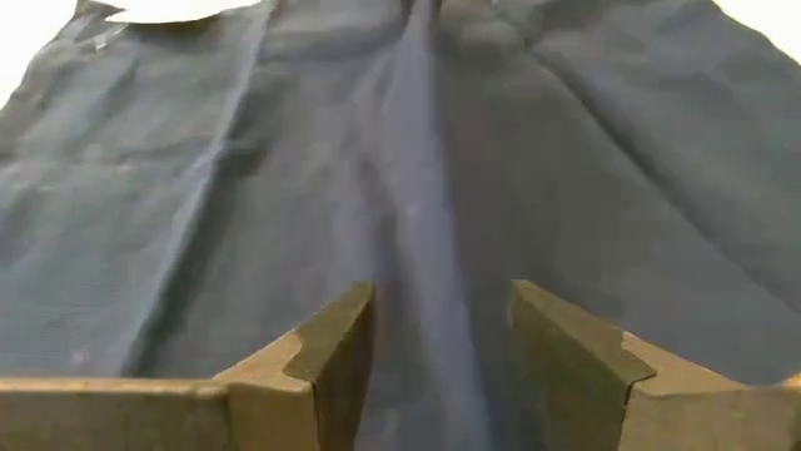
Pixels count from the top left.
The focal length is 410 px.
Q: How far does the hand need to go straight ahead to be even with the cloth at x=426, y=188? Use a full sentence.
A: Counting only the direction the gripper points, the cloth at x=426, y=188 is ahead of the jaw tips by 6.8 cm.
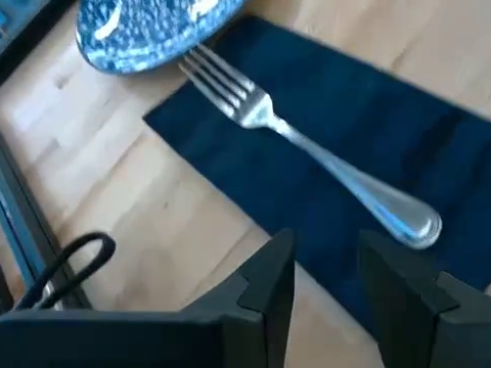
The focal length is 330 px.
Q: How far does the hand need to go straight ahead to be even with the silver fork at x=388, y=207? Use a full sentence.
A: Counting only the direction the gripper points, the silver fork at x=388, y=207 is ahead of the jaw tips by 6.0 cm.
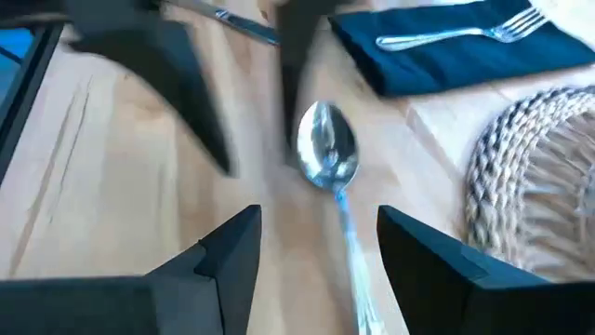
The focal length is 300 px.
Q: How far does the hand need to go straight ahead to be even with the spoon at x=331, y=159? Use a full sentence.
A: Counting only the direction the gripper points, the spoon at x=331, y=159 is ahead of the jaw tips by 7.3 cm.
